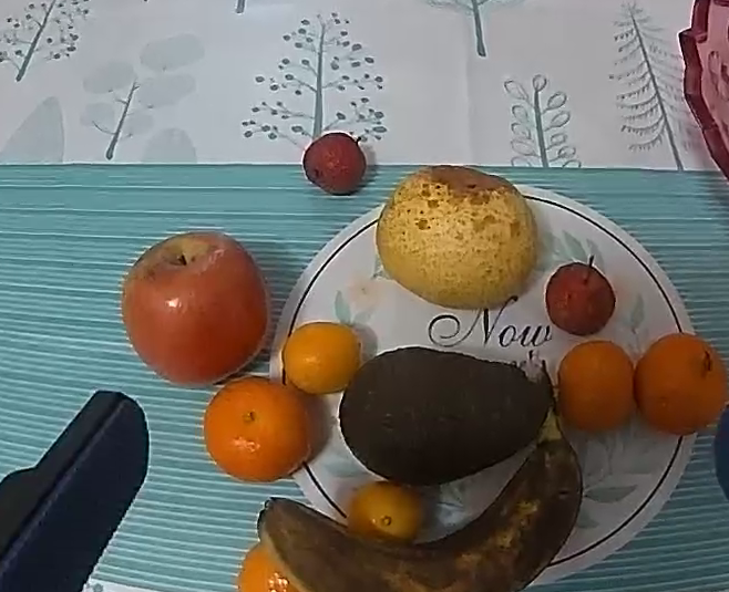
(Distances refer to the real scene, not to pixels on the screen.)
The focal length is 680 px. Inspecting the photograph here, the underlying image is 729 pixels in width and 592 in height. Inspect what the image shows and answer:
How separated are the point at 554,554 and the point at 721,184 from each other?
229 mm

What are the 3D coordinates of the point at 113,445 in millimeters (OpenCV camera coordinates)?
(-41, 25, 104)

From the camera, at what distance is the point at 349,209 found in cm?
35.4

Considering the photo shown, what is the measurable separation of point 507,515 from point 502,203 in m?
0.129

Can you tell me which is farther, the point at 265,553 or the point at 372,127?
the point at 372,127

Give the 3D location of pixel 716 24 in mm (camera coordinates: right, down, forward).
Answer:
(198, -149, 325)

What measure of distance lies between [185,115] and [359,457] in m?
0.238

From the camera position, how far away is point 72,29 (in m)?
0.440

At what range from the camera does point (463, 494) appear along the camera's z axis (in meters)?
0.284

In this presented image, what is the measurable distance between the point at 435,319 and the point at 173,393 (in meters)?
0.130

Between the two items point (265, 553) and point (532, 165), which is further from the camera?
point (532, 165)

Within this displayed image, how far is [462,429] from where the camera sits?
0.255 m

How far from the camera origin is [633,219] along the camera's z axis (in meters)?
0.339

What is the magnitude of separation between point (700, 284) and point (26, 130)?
0.415 m

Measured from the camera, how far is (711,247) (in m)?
0.328

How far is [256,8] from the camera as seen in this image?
0.434 meters

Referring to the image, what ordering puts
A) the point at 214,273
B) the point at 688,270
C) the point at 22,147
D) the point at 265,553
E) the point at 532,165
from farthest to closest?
the point at 22,147
the point at 532,165
the point at 688,270
the point at 214,273
the point at 265,553

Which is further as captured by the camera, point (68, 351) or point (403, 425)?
point (68, 351)

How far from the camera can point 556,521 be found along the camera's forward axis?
0.252 m

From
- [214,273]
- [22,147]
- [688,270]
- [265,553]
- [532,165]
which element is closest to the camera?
[265,553]

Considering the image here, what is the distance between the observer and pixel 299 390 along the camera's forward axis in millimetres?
308

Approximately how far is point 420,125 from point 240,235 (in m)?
0.119

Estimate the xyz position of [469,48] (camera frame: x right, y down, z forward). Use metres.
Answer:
(0.065, -0.154, 0.402)
